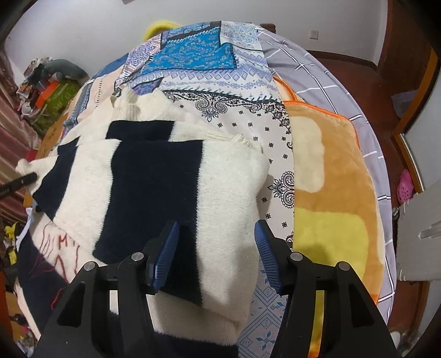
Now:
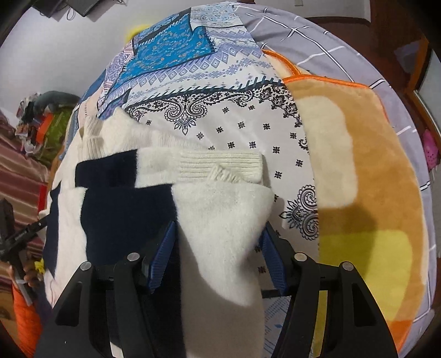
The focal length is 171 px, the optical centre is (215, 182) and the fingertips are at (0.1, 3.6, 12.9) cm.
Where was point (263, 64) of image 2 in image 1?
[272, 88]
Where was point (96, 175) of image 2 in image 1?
[132, 133]
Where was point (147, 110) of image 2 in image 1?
[182, 97]
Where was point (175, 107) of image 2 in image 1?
[204, 101]
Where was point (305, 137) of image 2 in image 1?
[291, 141]
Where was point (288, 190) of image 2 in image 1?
[275, 172]
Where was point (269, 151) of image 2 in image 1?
[266, 145]
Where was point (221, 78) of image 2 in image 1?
[239, 90]
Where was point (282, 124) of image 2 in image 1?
[277, 130]
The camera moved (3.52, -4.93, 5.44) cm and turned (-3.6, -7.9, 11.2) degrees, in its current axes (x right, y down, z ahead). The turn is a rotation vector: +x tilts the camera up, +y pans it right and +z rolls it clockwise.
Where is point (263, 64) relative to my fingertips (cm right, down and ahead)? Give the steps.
Same point in image 1: (272, 88)
Lens distortion: too large to triangulate
Depth by eye ≈ 17.8 cm
Right of the camera ≈ 6.3 cm
Down from the camera ≈ -15.5 cm
Offset = (right, down, depth) − fingertips = (6.3, -15.5, 17.8) − (0.1, 3.6, 12.9) = (6.2, -19.1, 4.9) cm
If I closed now, would that point be between the fingertips? no
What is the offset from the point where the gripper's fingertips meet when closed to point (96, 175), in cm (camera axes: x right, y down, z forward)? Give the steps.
Same point in image 1: (132, 133)
Lens distortion: too large to triangulate
Depth by eye ≈ 14.6 cm
Right of the camera ≈ -12.4 cm
Down from the camera ≈ -0.8 cm
Offset = (right, down, depth) − fingertips = (-12.4, -0.8, 14.6) − (0.1, 3.6, 12.9) = (-12.5, -4.4, 1.7) cm
If I closed now, would that point be between the fingertips? no
